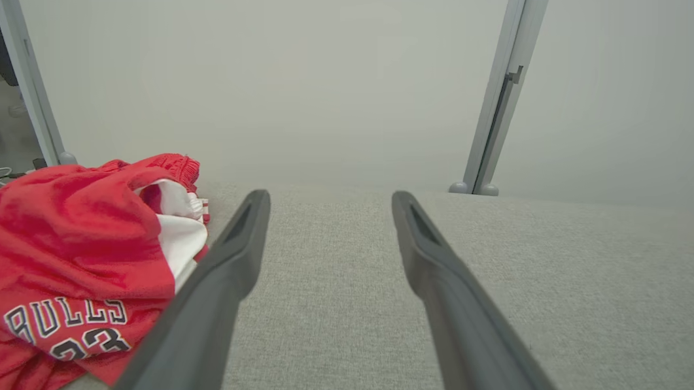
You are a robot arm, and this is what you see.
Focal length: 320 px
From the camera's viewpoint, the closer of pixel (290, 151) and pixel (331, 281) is pixel (331, 281).
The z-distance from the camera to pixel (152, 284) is 21 centimetres.
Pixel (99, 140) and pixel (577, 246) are 93 centimetres apart.
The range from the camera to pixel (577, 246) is 34 centimetres.
